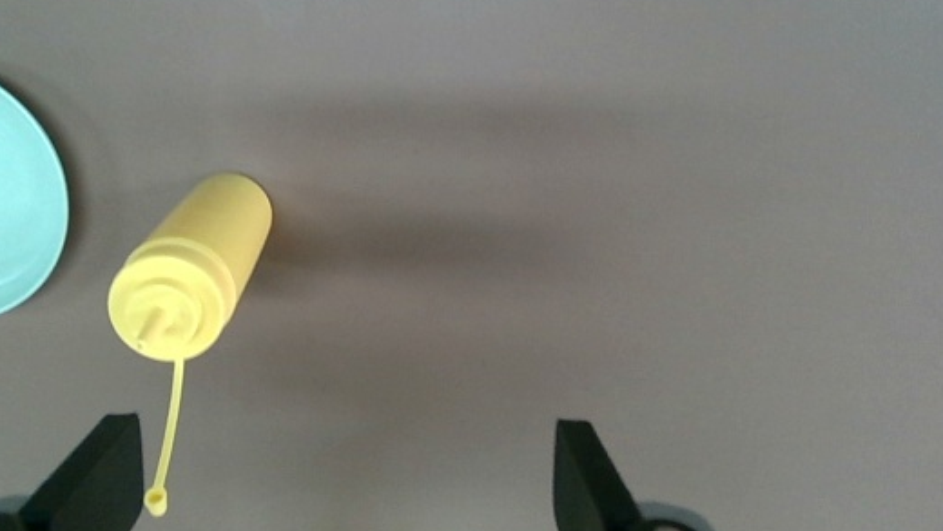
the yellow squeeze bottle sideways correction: 11 cm to the left
